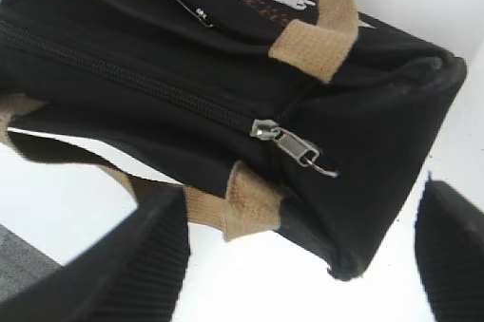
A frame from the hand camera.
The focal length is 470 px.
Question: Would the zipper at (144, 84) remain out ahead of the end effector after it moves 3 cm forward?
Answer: yes

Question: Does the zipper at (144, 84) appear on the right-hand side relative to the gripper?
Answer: no

